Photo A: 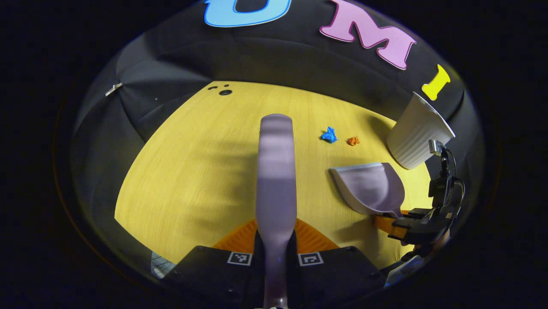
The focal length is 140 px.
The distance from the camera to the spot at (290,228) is 10 cm.
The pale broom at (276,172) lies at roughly 12 cm from the camera.
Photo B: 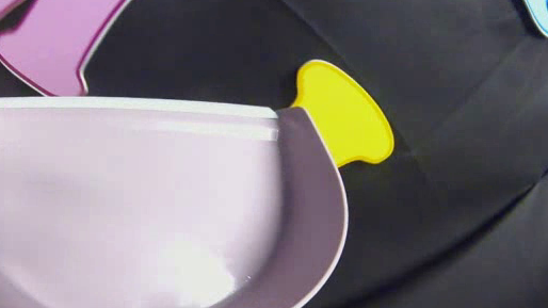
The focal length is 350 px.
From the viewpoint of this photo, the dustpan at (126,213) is 16 cm away.
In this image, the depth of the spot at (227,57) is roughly 36 cm.
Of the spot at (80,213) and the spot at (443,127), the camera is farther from the spot at (443,127).
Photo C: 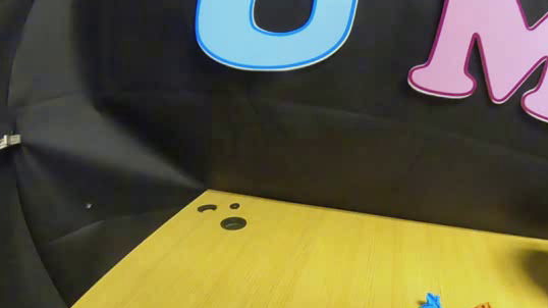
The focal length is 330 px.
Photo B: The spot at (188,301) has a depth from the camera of 14 cm.
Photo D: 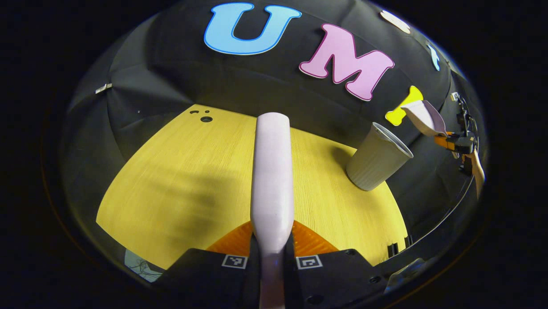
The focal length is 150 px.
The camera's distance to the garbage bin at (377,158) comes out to 40 cm.
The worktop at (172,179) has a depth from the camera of 29 cm.
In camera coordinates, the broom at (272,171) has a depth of 12 cm.
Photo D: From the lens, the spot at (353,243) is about 28 cm away.
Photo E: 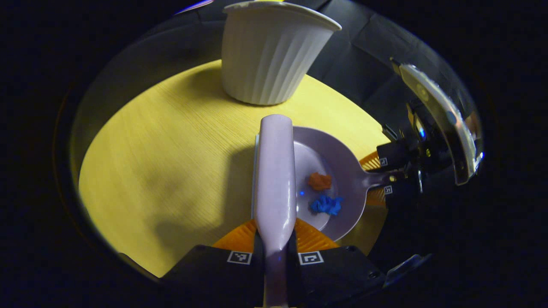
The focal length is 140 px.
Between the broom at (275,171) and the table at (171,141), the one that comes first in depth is the broom.
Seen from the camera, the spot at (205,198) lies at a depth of 16 cm.
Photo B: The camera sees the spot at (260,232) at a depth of 17 cm.
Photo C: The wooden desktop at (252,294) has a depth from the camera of 44 cm.
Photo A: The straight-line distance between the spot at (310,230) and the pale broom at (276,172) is 7 cm.
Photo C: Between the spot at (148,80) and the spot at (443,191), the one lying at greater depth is the spot at (148,80).
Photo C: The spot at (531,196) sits 50 cm from the camera.
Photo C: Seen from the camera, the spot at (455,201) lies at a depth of 57 cm.
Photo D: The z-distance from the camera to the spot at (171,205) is 24 cm.
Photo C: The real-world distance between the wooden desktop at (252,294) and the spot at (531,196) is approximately 58 cm.
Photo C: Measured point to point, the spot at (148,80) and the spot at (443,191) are 67 cm apart.
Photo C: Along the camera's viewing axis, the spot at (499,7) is 39 cm out.
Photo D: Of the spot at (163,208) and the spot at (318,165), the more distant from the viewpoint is the spot at (318,165).
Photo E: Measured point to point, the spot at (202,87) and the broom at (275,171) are 28 cm apart.
